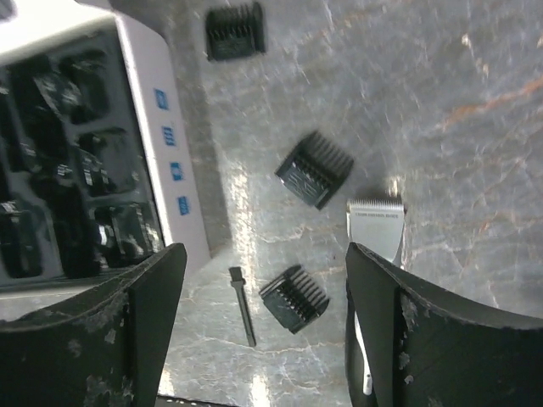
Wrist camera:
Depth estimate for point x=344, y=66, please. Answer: 25.9 cm
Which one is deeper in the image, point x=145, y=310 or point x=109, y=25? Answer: Point x=109, y=25
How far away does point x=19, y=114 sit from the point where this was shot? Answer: 28.7 cm
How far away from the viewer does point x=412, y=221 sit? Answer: 26.5 cm
